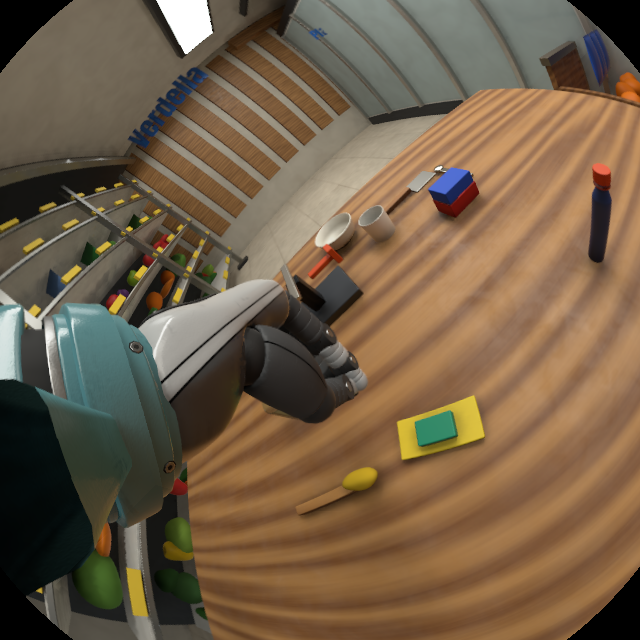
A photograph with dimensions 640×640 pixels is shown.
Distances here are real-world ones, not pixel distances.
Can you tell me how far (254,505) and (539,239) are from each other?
648 mm

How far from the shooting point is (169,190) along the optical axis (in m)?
3.468

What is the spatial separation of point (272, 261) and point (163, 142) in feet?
10.715

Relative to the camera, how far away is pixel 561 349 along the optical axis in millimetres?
170

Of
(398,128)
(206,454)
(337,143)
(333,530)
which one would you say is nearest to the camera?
(333,530)

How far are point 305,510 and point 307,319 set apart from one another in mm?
305

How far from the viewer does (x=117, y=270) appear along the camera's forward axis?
2206 millimetres

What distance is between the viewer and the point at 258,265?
11.265ft

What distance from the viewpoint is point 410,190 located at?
1.569 ft

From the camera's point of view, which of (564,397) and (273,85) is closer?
(564,397)

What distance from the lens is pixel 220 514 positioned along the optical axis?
39.9cm

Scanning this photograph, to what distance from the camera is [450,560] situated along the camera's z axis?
13.8 centimetres

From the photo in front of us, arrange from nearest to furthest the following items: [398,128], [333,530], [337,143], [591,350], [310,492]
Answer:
[591,350] < [333,530] < [310,492] < [398,128] < [337,143]

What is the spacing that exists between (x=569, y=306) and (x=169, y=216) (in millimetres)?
5160

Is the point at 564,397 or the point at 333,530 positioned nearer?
the point at 564,397

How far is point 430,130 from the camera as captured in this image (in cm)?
57.4

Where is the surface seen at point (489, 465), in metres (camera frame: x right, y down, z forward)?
(0.174, 0.150, 0.176)

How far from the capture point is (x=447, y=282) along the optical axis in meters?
0.323

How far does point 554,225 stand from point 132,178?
17.691ft

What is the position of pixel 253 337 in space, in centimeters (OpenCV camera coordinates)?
(-2.4, 0.6, 8.5)

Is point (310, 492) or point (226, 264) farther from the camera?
point (226, 264)

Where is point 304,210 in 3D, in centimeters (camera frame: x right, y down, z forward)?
(-22.5, -159.1, 329.2)

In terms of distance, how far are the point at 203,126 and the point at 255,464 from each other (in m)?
4.905
